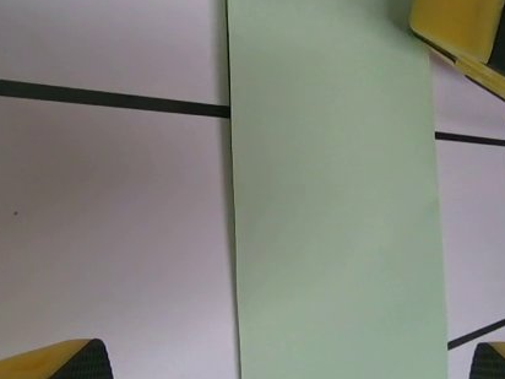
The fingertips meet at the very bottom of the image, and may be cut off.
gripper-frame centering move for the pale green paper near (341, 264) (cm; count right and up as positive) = 2.0, -3.6
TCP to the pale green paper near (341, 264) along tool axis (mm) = 83
